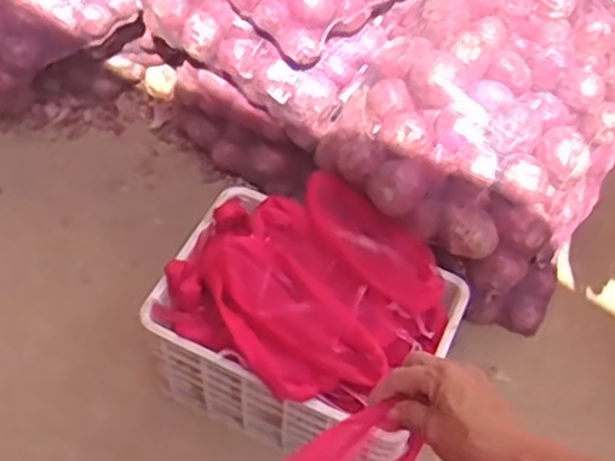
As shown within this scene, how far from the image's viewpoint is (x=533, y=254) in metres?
1.38

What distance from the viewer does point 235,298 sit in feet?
4.46

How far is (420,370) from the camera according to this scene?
0.61 metres

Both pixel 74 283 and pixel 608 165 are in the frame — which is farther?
pixel 74 283

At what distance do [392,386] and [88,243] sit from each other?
1.26 m

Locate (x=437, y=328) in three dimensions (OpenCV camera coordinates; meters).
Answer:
(0.229, 0.172, 1.401)

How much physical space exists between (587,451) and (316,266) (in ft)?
2.22

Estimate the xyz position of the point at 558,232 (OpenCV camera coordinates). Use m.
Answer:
(0.475, 0.005, 1.503)

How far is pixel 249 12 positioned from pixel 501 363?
34.01 inches

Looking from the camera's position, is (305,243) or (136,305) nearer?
(305,243)

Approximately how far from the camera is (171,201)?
195.9 centimetres

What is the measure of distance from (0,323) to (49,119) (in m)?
0.54

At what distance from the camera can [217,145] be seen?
1.81 meters

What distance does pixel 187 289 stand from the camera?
1.41 meters

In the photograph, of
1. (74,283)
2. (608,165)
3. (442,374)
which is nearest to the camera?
(442,374)

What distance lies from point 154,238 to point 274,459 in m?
0.54

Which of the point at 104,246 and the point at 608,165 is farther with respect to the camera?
the point at 104,246

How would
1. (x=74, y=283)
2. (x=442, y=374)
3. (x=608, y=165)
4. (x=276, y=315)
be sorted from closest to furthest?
(x=442, y=374) → (x=276, y=315) → (x=608, y=165) → (x=74, y=283)

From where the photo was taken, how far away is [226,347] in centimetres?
132.9

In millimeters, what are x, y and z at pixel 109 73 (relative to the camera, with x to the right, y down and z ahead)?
(-482, -383, 1949)

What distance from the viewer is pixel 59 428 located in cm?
153.0

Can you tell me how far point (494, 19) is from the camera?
1.42 meters

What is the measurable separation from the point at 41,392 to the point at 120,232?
1.241ft
